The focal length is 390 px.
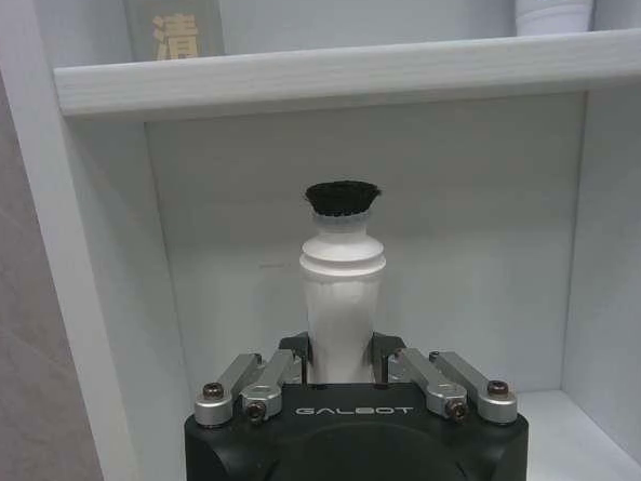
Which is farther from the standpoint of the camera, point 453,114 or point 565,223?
point 565,223

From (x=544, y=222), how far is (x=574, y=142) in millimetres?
54

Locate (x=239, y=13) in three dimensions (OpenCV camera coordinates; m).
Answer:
(-0.043, -0.120, 0.203)

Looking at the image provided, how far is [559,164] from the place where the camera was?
0.846ft

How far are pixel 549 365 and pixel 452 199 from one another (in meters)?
0.139

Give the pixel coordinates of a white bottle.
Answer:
(341,302)

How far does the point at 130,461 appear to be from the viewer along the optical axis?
17.0 cm

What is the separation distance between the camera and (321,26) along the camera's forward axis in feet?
0.692

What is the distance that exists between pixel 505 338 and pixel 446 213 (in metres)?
0.100

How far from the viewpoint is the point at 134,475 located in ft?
0.563

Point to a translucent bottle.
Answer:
[174, 19]

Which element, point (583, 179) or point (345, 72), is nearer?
point (345, 72)

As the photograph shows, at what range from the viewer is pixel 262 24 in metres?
0.206

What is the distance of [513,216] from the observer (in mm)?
265

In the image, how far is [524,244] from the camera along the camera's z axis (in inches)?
10.65

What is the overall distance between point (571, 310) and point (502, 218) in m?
0.084

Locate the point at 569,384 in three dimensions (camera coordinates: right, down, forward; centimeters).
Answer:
(17.6, 10.2, 27.8)

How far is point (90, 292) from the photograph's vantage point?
150mm
